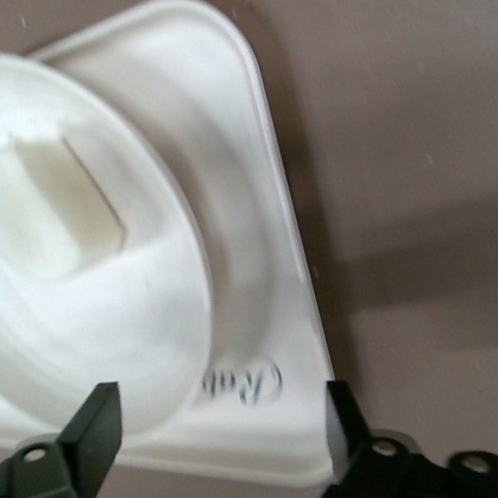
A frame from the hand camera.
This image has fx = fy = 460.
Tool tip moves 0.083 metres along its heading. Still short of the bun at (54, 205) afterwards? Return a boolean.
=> false
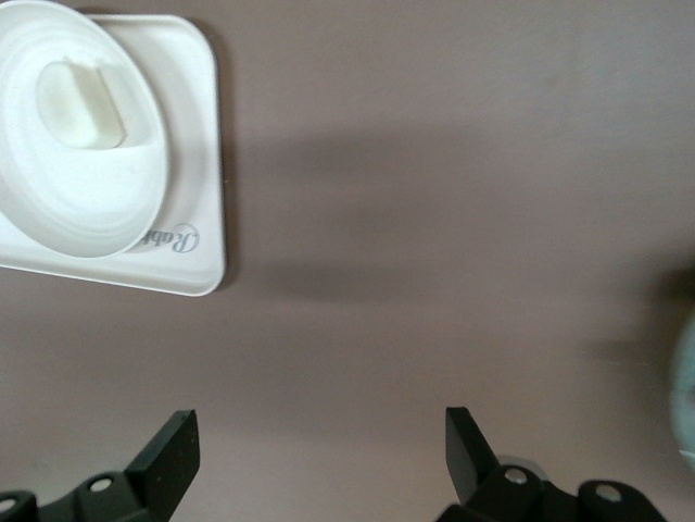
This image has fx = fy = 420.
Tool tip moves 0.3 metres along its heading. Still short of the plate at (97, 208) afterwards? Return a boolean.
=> false
